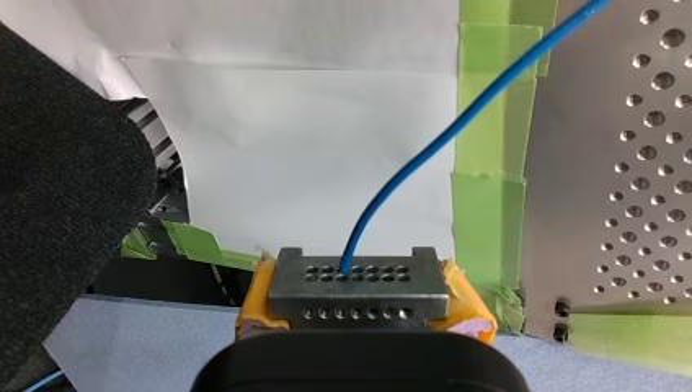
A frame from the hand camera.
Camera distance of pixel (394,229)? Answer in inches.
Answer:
about 14.3 inches
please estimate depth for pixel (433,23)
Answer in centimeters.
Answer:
about 24.9 centimeters
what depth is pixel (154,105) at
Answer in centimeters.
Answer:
about 41.2 centimeters
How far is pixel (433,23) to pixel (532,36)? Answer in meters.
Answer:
about 0.049 meters
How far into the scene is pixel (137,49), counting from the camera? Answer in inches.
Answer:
about 14.7 inches
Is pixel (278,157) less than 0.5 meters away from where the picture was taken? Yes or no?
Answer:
yes
